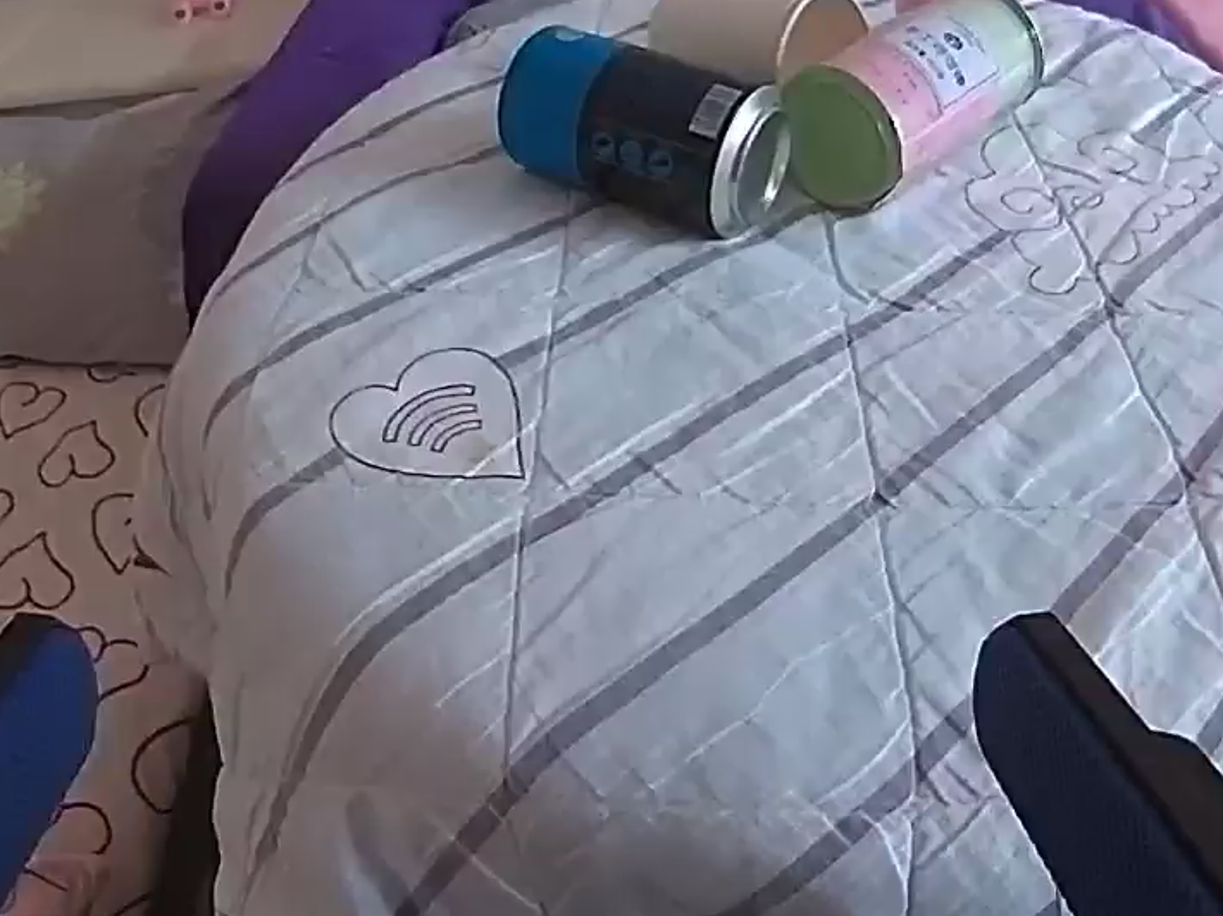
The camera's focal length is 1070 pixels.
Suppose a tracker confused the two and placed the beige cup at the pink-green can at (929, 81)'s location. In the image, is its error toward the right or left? right
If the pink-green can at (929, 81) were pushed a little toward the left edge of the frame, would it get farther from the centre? no
